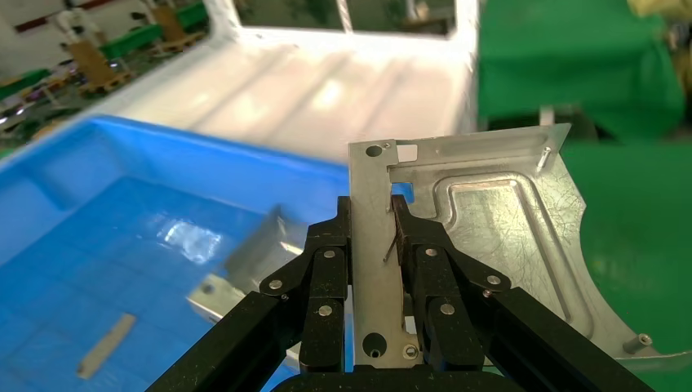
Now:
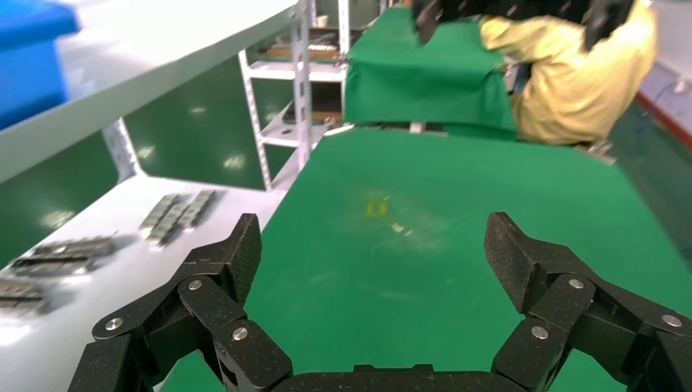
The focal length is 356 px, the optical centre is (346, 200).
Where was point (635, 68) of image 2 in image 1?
out of view
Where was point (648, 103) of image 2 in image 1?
out of view
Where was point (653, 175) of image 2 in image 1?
out of view
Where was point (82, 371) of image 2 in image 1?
on the gripper
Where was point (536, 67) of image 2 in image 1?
out of view
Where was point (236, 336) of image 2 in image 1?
on the gripper
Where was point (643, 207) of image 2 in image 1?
out of view
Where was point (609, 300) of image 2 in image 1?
on the gripper
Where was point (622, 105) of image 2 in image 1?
out of view
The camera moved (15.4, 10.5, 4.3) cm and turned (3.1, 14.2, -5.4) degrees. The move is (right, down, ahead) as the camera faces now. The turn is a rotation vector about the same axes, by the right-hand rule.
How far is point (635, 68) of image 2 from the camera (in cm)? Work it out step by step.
In image 1: out of view, so can't triangulate
Estimated depth ≈ 113.1 cm
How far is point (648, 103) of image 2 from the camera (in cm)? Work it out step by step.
In image 1: out of view, so can't triangulate
Estimated depth ≈ 283.5 cm
